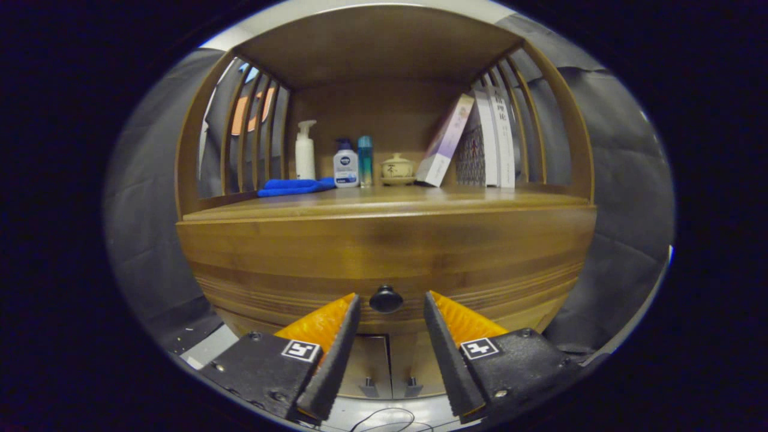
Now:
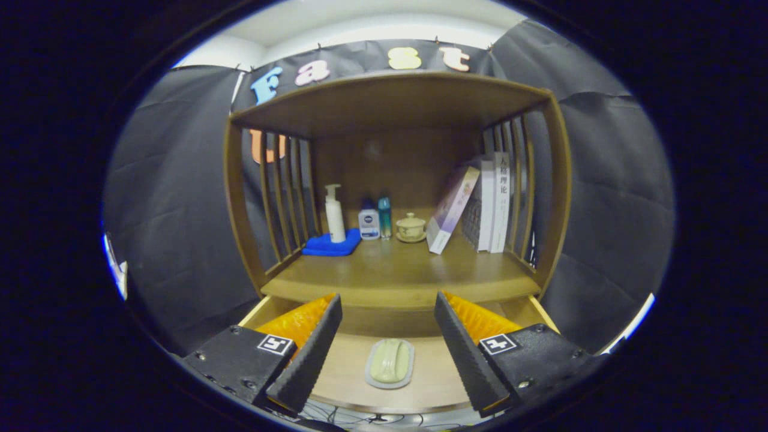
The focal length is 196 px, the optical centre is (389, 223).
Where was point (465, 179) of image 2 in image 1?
[459, 104]
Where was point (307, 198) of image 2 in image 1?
[275, 145]
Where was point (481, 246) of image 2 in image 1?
[488, 179]
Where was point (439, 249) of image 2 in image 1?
[437, 179]
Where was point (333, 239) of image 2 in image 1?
[300, 178]
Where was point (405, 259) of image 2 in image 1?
[391, 195]
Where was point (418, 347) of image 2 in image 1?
hidden
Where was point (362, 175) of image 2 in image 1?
[341, 120]
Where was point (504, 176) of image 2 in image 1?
[501, 104]
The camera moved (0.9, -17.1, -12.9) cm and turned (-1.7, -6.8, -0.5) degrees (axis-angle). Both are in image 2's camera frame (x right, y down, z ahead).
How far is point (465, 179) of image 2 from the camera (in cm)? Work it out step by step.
Match in image 1: (459, 104)
Lens distortion: too large to triangulate
Depth ≈ 41.2 cm
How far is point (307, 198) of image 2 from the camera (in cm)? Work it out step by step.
Match in image 1: (275, 145)
Lens distortion: too large to triangulate
Depth ≈ 59.1 cm
